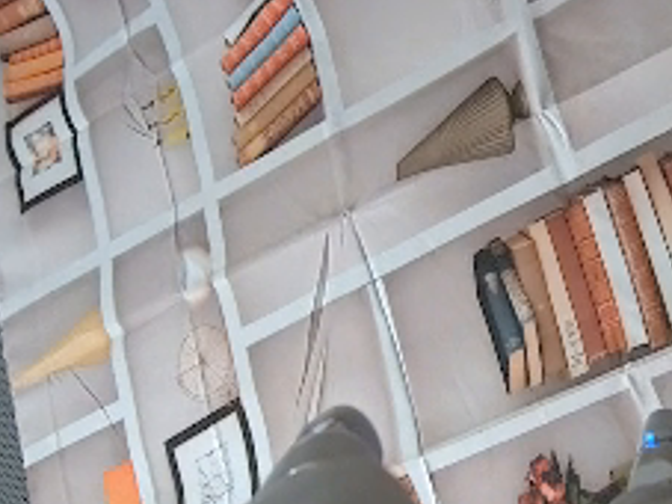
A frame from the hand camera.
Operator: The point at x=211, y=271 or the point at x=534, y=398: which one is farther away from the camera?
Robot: the point at x=211, y=271
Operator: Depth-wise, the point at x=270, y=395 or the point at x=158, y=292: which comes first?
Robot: the point at x=270, y=395
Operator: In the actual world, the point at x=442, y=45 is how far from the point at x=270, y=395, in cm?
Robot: 34 cm
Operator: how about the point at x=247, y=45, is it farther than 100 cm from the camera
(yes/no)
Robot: no
